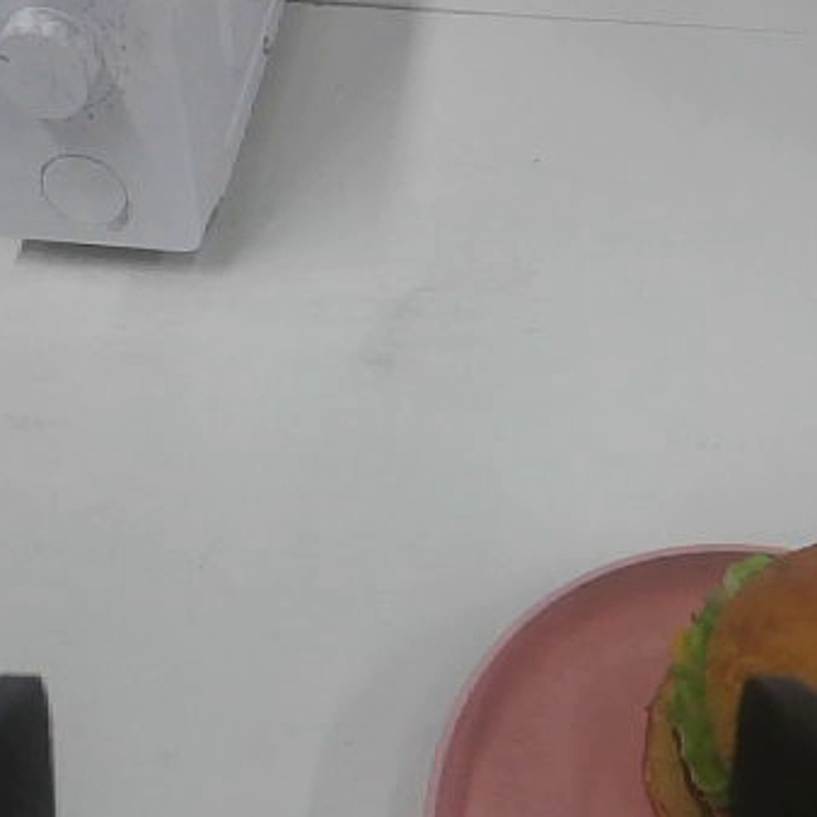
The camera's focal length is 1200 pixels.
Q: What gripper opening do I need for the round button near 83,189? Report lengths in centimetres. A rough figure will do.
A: approx. 3 centimetres
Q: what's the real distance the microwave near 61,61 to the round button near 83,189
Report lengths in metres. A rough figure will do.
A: approx. 0.07 metres
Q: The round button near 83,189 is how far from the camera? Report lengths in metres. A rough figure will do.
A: approx. 0.50 metres
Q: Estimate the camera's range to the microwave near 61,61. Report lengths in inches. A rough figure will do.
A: approx. 17 inches
